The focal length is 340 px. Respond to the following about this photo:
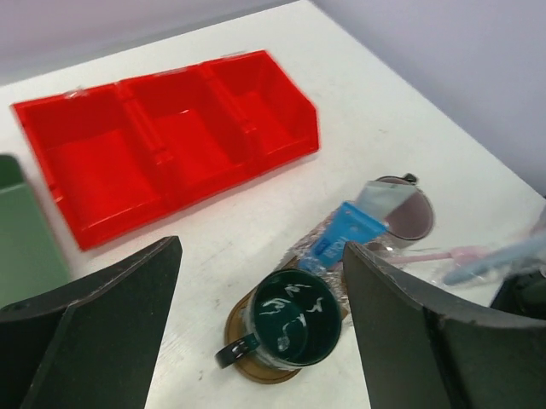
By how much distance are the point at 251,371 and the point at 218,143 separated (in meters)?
0.32

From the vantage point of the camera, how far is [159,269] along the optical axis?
0.408ft

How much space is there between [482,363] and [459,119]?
81.4 cm

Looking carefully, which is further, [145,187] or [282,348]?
[145,187]

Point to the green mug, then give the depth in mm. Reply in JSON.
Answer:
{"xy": [294, 318], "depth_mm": 371}

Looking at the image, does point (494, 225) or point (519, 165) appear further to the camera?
point (519, 165)

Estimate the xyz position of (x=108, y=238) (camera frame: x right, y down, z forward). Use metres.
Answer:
(-0.185, 0.034, 0.379)

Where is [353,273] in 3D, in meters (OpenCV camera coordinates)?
(0.031, 0.025, 0.127)

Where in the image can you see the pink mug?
[407,210]

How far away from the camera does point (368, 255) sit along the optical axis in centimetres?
11.8

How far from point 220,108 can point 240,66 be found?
0.10 metres

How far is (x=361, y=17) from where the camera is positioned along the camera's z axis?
2.542 ft

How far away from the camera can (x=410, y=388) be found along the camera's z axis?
7.5cm

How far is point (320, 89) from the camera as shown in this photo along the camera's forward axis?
0.65 meters

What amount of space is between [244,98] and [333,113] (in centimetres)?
16.8

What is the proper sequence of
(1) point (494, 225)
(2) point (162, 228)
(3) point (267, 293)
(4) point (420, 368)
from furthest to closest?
1. (1) point (494, 225)
2. (2) point (162, 228)
3. (3) point (267, 293)
4. (4) point (420, 368)

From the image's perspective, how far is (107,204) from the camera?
16.62 inches

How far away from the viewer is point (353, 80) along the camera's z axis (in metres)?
0.69

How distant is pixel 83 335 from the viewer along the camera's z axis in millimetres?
75
